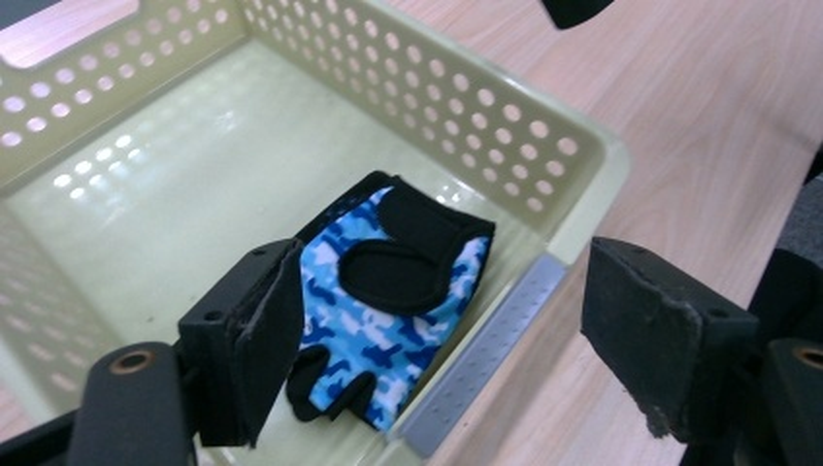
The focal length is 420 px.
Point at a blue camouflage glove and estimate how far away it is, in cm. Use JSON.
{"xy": [395, 251], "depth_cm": 21.3}
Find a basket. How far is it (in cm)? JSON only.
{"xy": [195, 127], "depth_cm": 27.6}
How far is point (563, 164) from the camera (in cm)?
19.7
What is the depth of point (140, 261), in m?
0.230
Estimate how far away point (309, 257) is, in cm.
20.9
